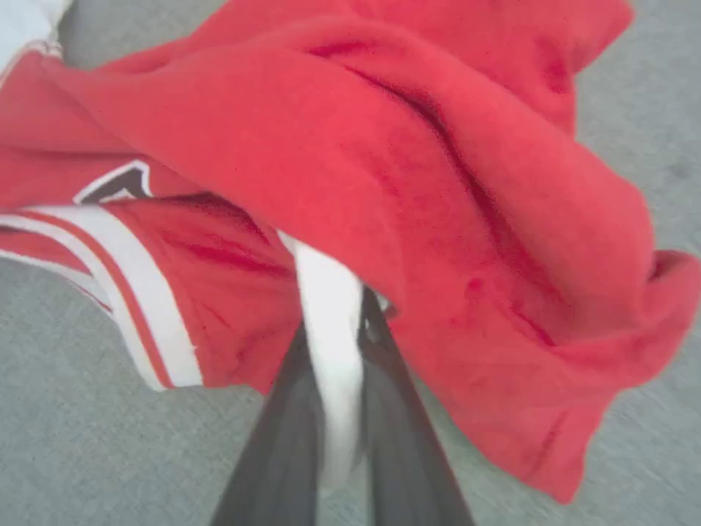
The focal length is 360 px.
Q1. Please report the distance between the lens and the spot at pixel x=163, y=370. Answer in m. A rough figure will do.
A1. 0.11m.

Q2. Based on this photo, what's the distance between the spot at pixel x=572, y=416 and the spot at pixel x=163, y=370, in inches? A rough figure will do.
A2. 5in.

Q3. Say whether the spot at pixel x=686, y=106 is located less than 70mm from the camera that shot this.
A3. No.

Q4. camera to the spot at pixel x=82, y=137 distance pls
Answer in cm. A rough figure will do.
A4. 11cm.

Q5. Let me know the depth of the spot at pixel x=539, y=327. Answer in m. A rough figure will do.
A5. 0.12m.

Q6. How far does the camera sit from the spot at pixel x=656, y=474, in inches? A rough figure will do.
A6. 5in.

